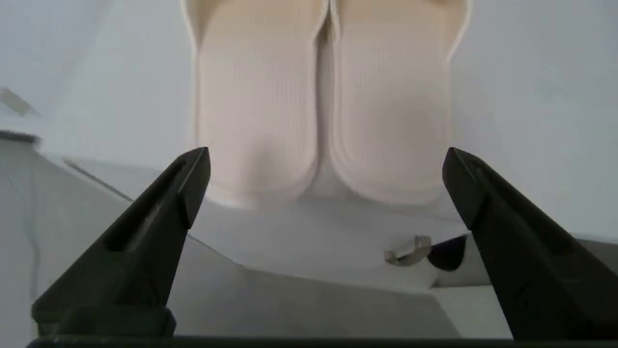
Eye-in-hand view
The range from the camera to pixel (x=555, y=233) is 0.081 m.
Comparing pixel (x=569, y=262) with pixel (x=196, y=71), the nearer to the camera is pixel (x=569, y=262).
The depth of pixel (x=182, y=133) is 0.198 m.
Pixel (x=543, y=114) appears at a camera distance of 0.211 m.
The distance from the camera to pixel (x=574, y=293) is 0.066 m.
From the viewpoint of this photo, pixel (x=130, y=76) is 0.214 m away.
